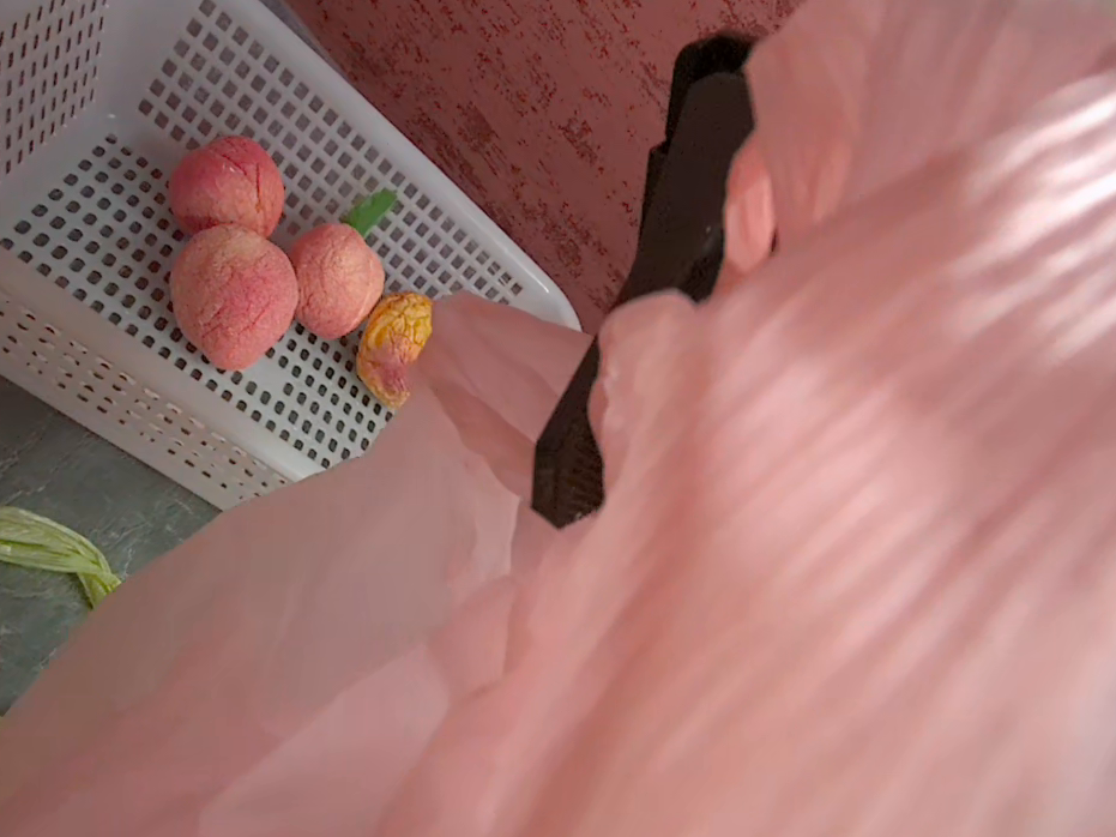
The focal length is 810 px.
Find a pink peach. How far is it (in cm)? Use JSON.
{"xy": [234, 275], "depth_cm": 42.2}
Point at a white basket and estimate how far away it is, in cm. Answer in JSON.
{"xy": [18, 115], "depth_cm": 39.2}
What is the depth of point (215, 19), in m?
0.465
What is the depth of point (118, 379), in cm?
34.4
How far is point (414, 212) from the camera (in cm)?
53.1
